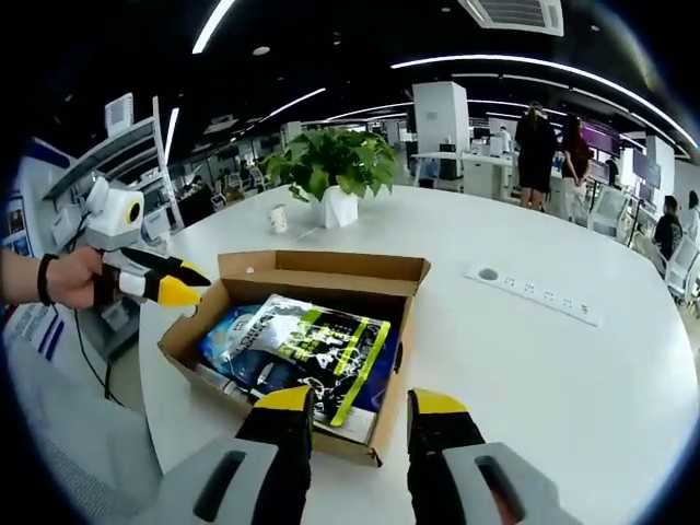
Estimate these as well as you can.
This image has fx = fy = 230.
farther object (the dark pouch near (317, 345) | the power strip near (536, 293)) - The power strip.
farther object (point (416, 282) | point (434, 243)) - Point (434, 243).
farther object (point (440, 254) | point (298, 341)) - Point (440, 254).
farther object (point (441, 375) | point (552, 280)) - Point (552, 280).
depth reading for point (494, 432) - 6.6 inches.
